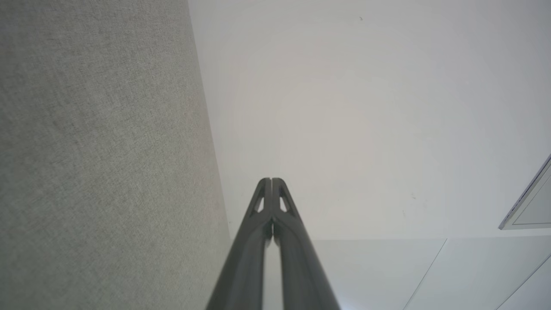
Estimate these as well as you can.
Input: Say which is more distant from the camera: pixel (108, 66) or pixel (52, 25). Answer in a sentence.
Output: That would be pixel (108, 66).
Input: Guess how far pixel (108, 264) is from the lens. Tell me briefly.
Output: Approximately 0.168 m.
Input: So how far away from us is pixel (55, 37) in this picture? Tell me briefly.
Output: Approximately 0.124 m.
Input: 0.071 m — is pixel (98, 231) closer than that to the camera? True or false?
Output: false
Input: Guess how far pixel (81, 286) is from the lens. Tell me briefly.
Output: About 0.146 m.
Input: what is distance between pixel (52, 25) and pixel (108, 264)
Tell me briefly.
Output: Roughly 0.179 m in a straight line.
Input: 0.068 m — is pixel (85, 48) closer than that to the camera? True or false?
Output: false
